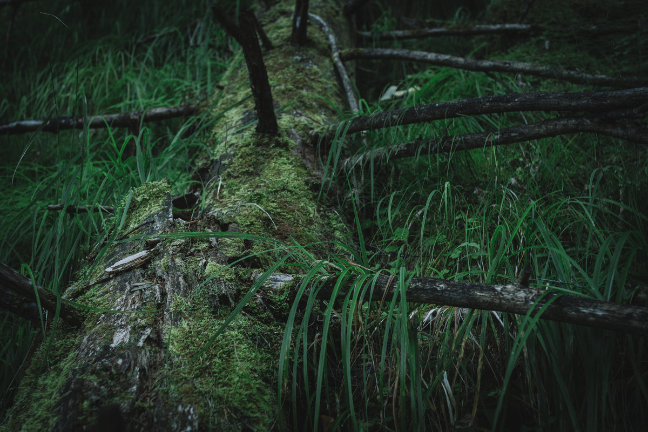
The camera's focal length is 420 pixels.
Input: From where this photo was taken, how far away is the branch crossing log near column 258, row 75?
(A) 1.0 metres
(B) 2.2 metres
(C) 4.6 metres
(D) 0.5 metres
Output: (A) 1.0 metres
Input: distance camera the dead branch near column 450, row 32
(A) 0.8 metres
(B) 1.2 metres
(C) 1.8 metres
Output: (C) 1.8 metres
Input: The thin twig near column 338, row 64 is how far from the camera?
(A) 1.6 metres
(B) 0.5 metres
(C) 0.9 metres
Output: (A) 1.6 metres
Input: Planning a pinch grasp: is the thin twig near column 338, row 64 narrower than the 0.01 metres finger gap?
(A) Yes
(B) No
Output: (B) No
